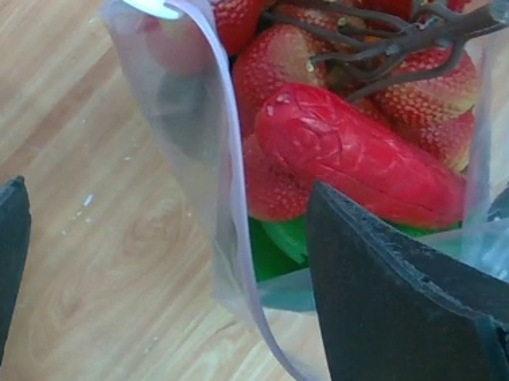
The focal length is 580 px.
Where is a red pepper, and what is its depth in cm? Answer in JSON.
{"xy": [319, 136], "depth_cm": 17.8}
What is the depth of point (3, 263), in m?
0.124
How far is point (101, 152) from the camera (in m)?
0.400
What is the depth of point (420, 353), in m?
0.082
